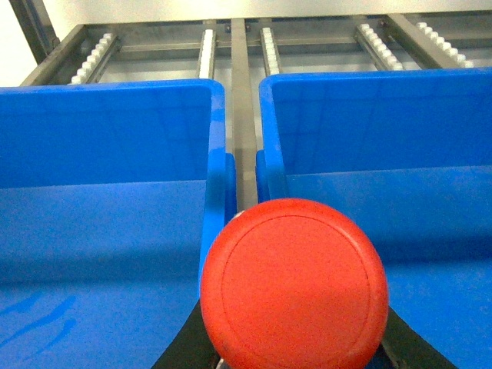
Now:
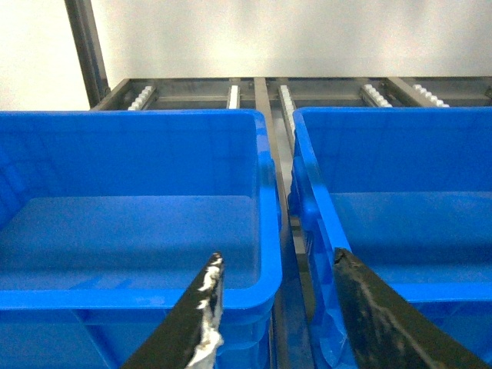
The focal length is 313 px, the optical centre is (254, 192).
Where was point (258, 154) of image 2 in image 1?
[209, 154]
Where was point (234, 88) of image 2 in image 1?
[209, 33]
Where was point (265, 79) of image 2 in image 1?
[244, 21]
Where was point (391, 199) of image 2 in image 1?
[382, 179]
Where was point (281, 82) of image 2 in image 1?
[264, 24]
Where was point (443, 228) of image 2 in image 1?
[439, 215]
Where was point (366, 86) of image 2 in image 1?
[362, 26]
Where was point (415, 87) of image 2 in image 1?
[419, 25]
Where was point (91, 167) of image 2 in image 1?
[22, 156]
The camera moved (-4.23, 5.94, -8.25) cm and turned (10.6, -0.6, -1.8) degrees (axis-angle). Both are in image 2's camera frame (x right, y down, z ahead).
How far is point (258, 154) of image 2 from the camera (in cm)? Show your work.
In image 1: (209, 154)
Lens distortion: small
With the camera's turn undone = (209, 154) rotated by (-10.6, 0.6, 1.8) degrees = (213, 211)
Shift in y = 211 - 154 = 57 px
Pixels from centre = 211 - 192 = 19 px
Depth = (focal length * move down - pixels from centre * move ahead) / shift = (313 * 5.94 - 19 * (-8.25)) / 57 = (1859.22 - (-156.75)) / 57 = 2015.97 / 57 = 35.4 cm
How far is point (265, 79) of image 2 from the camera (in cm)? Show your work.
In image 1: (244, 21)
Lens distortion: small
With the camera's turn undone = (244, 21) rotated by (-10.6, 0.6, 1.8) degrees = (252, 90)
Shift in x = 252 - 265 = -13 px
Pixels from centre = 252 - 254 = -2 px
Depth = (focal length * move right - pixels from centre * move ahead) / shift = (313 * (-4.23) - (-2) * (-8.25)) / (-13) = (-1323.99 - 16.5) / (-13) = -1340.49 / (-13) = 103.1 cm
